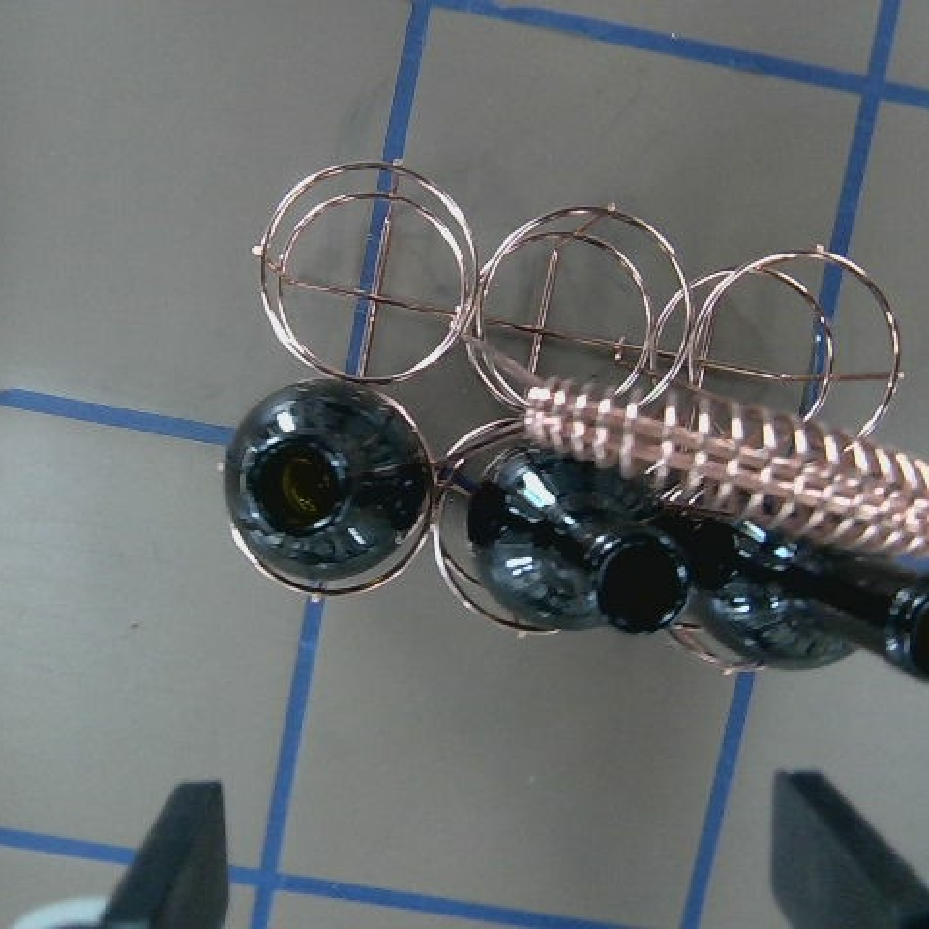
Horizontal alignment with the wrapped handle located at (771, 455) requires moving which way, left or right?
right
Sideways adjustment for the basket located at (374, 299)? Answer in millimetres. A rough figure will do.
left by 40
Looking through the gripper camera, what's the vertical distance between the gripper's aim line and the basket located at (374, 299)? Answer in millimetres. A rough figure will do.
up by 116
